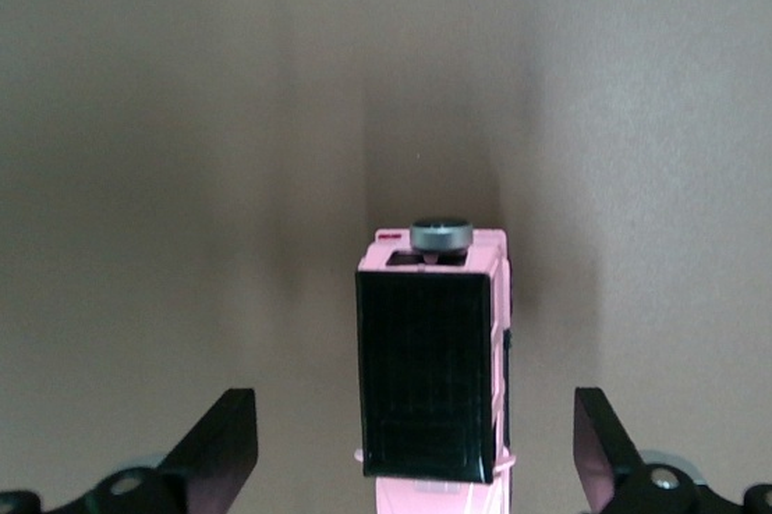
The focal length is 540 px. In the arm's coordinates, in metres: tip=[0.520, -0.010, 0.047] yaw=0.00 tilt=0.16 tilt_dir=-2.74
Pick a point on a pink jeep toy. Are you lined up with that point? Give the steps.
Pink jeep toy: at (435, 376)
Where the gripper would land: (418, 392)
Error right in the picture ≈ 0.005 m
Error up in the picture ≈ 0.006 m
Picture right, in the arm's axes = (cos(yaw), sin(yaw)) = (cos(0.00), sin(0.00)) = (1.000, 0.000)
Picture up, in the arm's axes = (-sin(yaw), cos(yaw)) = (0.000, 1.000)
Move = error right × picture right + error up × picture up = 0.005 × (1.000, 0.000) + 0.006 × (0.000, 1.000) = (0.005, 0.006) m
New position = tip + move = (0.520, -0.010) + (0.005, 0.006) = (0.525, -0.004) m
Length of the move = √(0.005² + 0.006²) = 0.008 m
Lined up (within 0.02 m)? 0.008 < 0.02, so yes
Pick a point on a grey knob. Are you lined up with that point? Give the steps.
Grey knob: at (443, 234)
Where the gripper would land: (418, 392)
Error right in the picture ≈ 0.006 m
Error up in the picture ≈ 0.047 m
Picture right, in the arm's axes = (cos(yaw), sin(yaw)) = (cos(0.00), sin(0.00)) = (1.000, 0.000)
Picture up, in the arm's axes = (-sin(yaw), cos(yaw)) = (0.000, 1.000)
Move = error right × picture right + error up × picture up = 0.006 × (1.000, 0.000) + 0.047 × (0.000, 1.000) = (0.006, 0.047) m
New position = tip + move = (0.520, -0.010) + (0.006, 0.047) = (0.526, 0.037) m
Length of the move = √(0.006² + 0.047²) = 0.047 m
Lined up (within 0.02 m)? 0.047 ≥ 0.02, so no
